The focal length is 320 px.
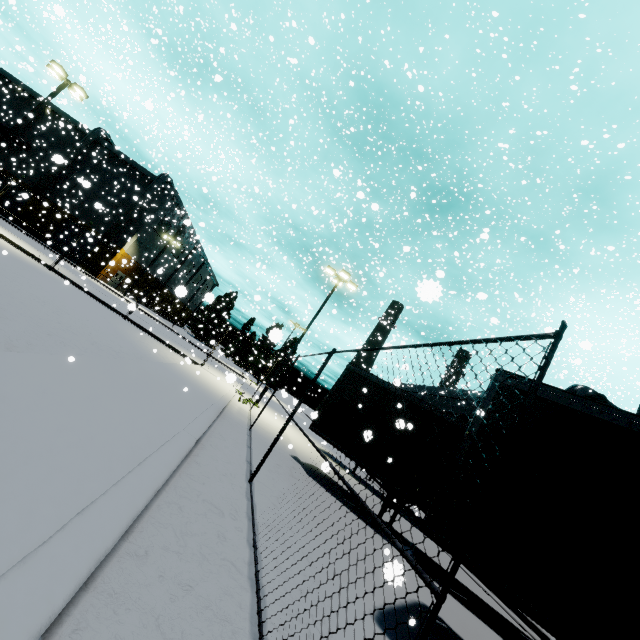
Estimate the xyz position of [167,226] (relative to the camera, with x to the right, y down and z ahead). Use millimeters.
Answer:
(-23903, -14655, 50156)

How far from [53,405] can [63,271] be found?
22716 mm

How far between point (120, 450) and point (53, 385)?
1.52 meters

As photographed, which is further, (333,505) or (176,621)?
(333,505)

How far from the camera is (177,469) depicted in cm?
475

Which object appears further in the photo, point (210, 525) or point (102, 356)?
point (102, 356)

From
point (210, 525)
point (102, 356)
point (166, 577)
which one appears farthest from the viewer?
point (102, 356)

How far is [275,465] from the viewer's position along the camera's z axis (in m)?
8.63

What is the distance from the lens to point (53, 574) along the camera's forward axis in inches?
75.4

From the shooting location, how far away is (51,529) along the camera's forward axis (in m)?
2.24

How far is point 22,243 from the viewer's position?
21828 mm

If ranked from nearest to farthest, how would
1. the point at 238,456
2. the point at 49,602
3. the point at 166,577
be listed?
the point at 49,602
the point at 166,577
the point at 238,456

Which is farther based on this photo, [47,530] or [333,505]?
[333,505]

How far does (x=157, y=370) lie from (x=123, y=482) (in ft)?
24.1

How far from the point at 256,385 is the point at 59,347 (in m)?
37.4

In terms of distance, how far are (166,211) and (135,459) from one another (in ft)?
167

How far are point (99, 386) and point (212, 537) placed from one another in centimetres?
340

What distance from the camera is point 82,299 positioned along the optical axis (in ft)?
51.4

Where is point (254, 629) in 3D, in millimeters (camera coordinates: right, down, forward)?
(-565, 2671, 2762)

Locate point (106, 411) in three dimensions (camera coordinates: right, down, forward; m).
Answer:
(-3.12, 1.34, 4.68)

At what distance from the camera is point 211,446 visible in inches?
267

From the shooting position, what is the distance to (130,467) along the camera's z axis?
144 inches

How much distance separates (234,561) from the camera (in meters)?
3.51
